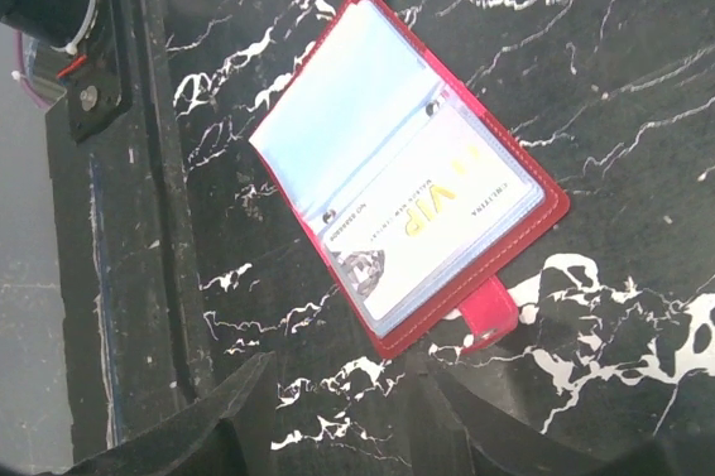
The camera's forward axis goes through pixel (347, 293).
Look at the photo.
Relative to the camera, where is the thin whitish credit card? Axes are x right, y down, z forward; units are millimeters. (44, -43, 232)
